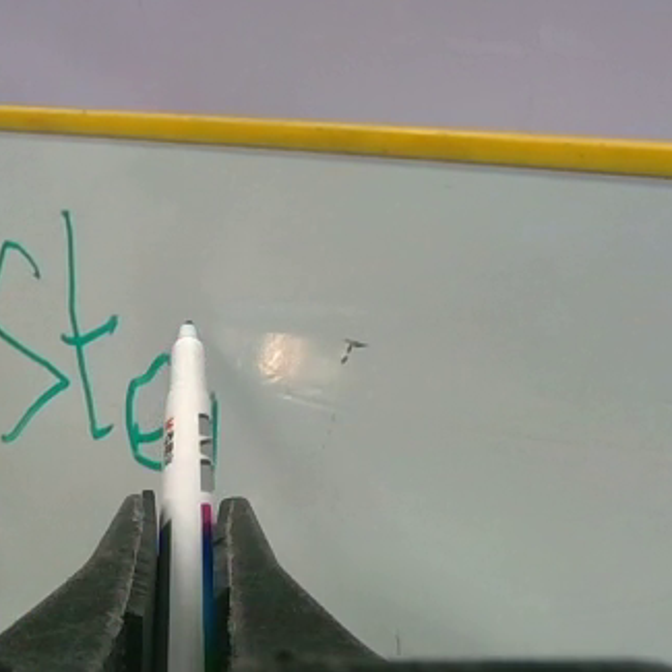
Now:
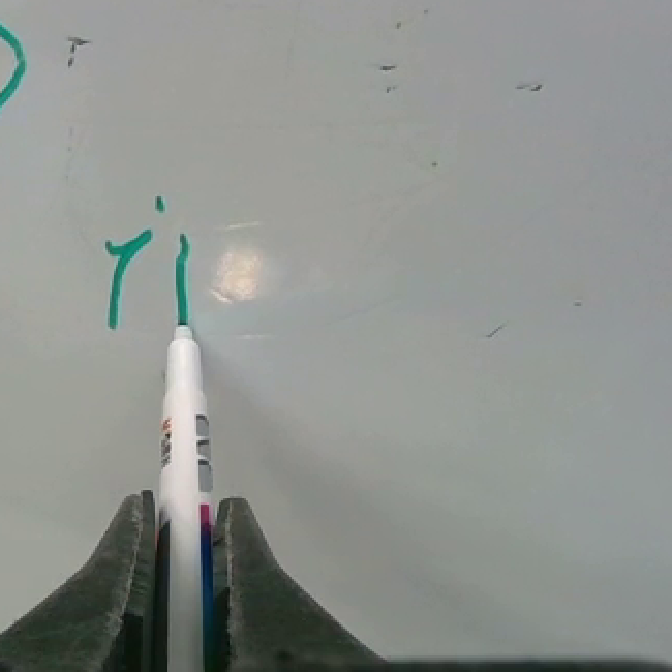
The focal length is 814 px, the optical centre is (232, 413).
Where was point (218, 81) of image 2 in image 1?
[498, 397]
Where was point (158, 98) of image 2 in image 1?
[432, 402]
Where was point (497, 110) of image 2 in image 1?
out of view
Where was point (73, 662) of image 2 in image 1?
on the gripper
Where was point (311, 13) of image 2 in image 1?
[605, 355]
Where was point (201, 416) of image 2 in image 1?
moved
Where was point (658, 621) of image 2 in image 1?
out of view
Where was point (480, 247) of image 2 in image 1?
out of view
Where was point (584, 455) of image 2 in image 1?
out of view
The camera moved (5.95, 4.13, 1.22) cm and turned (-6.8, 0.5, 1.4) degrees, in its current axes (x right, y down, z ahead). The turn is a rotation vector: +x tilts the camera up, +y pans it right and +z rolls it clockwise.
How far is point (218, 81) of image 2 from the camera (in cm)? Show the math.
Same point in image 1: (498, 397)
Lens distortion: small
Corrected for the turn = (498, 397) rotated by (6.8, -0.5, -1.4) degrees = (491, 293)
Disparity in x = 491 − 218 = 273 px
Pixels from centre = 491 − 232 = 259 px
Depth = (focal length × move right − pixels from centre × move ahead) / disparity = (814 × 5.95 − 259 × 1.22) / 273 = (4843.3 − 315.98) / 273 = 4527.32 / 273 = 16.6 cm
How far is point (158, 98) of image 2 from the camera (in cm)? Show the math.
Same point in image 1: (432, 402)
Lens distortion: small
Corrected for the turn = (432, 402) rotated by (6.8, -0.5, -1.4) degrees = (425, 300)
Disparity in x = 425 − 158 = 267 px
Pixels from centre = 425 − 232 = 193 px
Depth = (focal length × move right − pixels from centre × move ahead) / disparity = (814 × 5.95 − 193 × 1.22) / 267 = (4843.3 − 235.46) / 267 = 4607.84 / 267 = 17.3 cm
